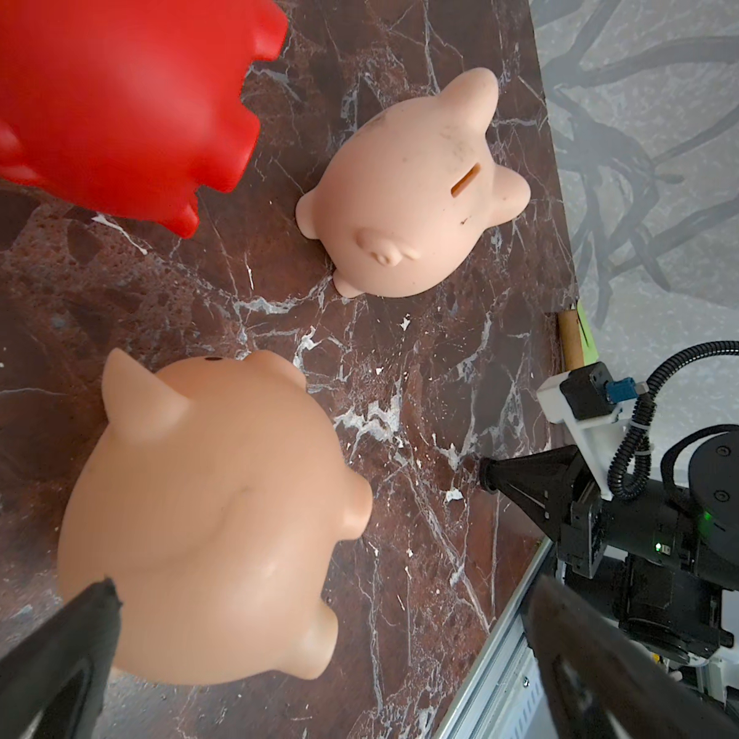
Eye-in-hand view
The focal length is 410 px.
[request] Is the peach-tan plastic piggy bank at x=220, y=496 aligned with the gripper's forward direction to within 2 inches?
1. No
2. Yes
[reply] 2
[request] From the camera's view, does the red piggy bank at x=92, y=90 sit left or right of the gripper?
1. left
2. right
[reply] 1
[request] To reach the peach-tan plastic piggy bank at x=220, y=496, which vertical direction in the picture must the red piggy bank at x=92, y=90 travel?
1. down
2. up
[reply] 1
